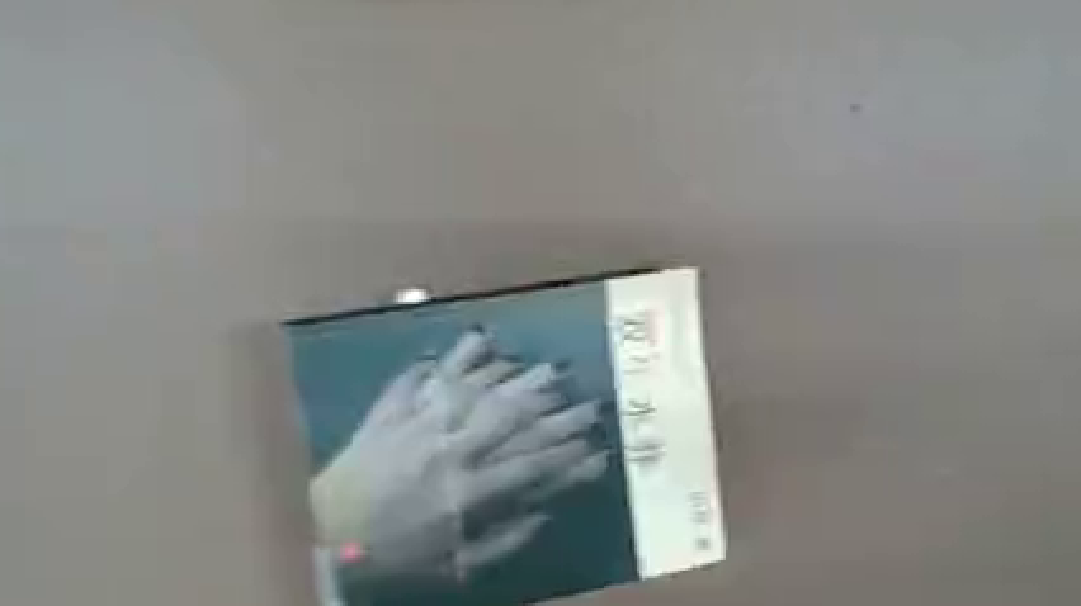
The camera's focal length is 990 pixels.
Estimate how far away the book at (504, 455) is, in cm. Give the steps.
True span ≈ 21.0 cm
Edge pixels: (310, 483), (712, 427)
Apparent span = √((712 - 310)² + (483 - 427)²) = 406 px
Depth = focal length · true span / apparent span = 990 · 21.0 / 406 = 51.2 cm
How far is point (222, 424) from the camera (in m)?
0.488
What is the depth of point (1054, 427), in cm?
60.7
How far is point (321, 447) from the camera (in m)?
0.467
